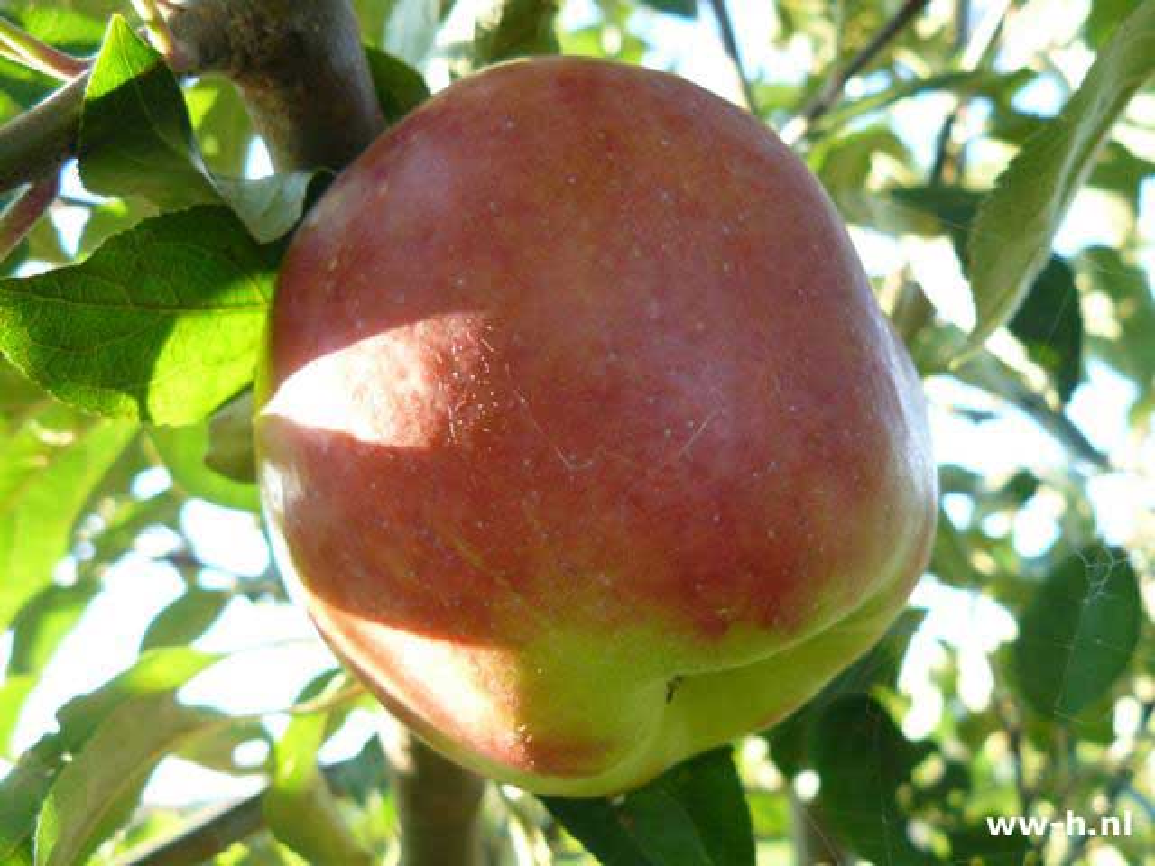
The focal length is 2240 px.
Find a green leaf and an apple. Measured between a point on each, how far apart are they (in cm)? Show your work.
Green leaf: pixel (139, 127), depth: about 25.8 cm
Apple: pixel (587, 426), depth: about 23.6 cm
Offset across the image: about 6.2 cm
Depth offset = 25.8 - 23.6 = 2.2 cm
Total distance = sqrt(offset across the image^2 + depth offset^2) = sqrt(6.2^2 + 2.2^2) = 6.6 cm
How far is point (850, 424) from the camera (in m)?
0.248
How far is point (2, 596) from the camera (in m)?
0.368
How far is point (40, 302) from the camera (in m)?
0.265
